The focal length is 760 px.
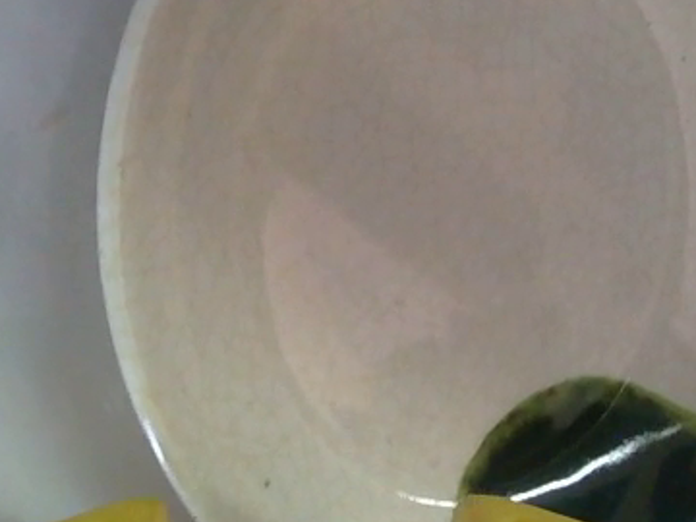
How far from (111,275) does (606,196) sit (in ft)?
0.340

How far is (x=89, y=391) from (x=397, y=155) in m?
0.062

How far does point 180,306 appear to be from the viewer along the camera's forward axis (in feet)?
0.344

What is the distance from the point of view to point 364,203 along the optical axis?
0.126 m

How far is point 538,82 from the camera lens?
0.144 m

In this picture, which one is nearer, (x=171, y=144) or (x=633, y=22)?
(x=171, y=144)

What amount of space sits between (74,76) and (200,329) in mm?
40

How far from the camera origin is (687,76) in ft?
0.526

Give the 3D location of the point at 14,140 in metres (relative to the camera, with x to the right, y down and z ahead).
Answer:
(-0.046, -0.017, 0.102)

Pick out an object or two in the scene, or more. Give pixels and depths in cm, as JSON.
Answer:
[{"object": "beige plate", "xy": [453, 176], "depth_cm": 13.6}]

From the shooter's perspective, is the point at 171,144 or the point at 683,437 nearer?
the point at 171,144

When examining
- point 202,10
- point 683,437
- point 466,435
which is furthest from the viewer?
point 683,437

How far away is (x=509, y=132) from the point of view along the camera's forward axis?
0.142 meters

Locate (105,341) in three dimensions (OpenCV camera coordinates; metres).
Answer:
(-0.036, 0.012, 0.110)

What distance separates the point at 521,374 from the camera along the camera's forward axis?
14.7 cm

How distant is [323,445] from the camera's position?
12.8 cm

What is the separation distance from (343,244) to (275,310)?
0.61 inches

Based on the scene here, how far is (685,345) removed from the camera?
0.167 m
